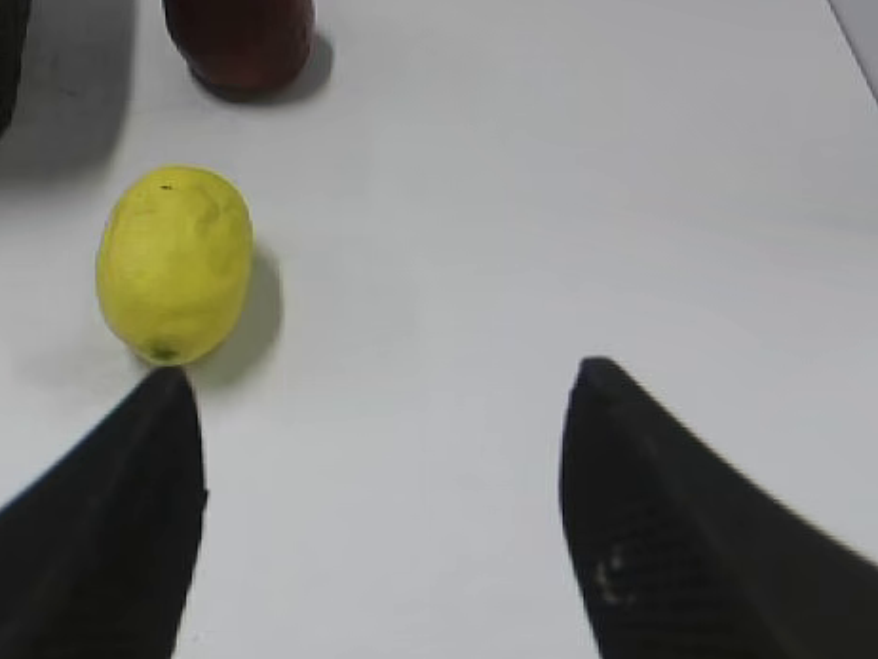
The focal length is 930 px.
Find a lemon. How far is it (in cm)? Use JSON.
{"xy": [175, 259], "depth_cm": 30.6}
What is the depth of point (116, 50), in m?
0.442
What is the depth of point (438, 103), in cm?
42.3
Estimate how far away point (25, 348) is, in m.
0.348
